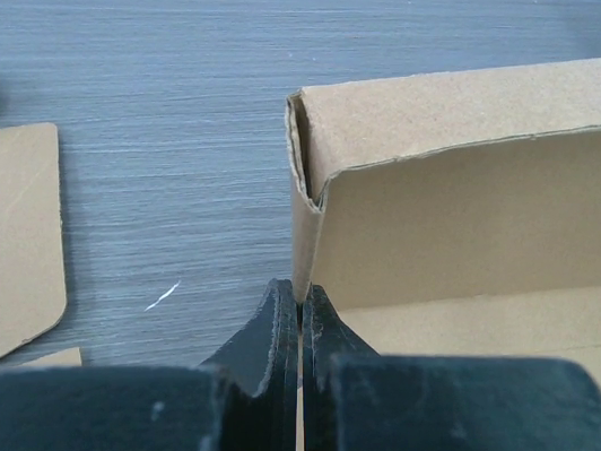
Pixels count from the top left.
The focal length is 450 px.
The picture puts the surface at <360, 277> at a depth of 17.9cm.
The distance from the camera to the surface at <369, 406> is 3.3cm.
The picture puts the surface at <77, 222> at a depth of 27.9cm.
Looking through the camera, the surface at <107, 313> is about 24.8cm away.
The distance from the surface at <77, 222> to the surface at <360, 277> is 19.4cm.
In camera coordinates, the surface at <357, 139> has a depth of 10.3cm.
